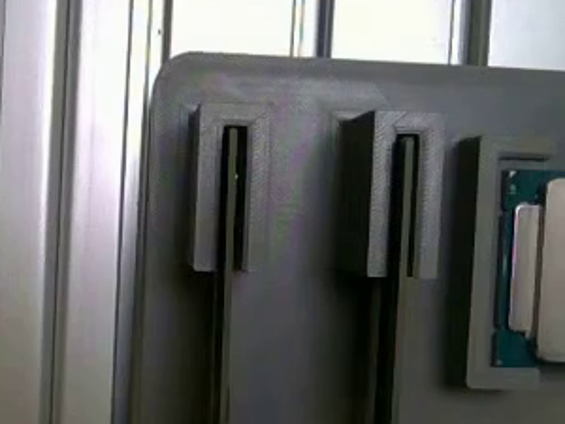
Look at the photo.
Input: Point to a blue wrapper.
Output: This photo doesn't show any blue wrapper.
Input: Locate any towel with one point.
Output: The camera can't see the towel from here.
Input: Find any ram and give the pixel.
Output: 219,342
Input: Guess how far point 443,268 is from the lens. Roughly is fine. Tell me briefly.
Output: Around 19 centimeters.
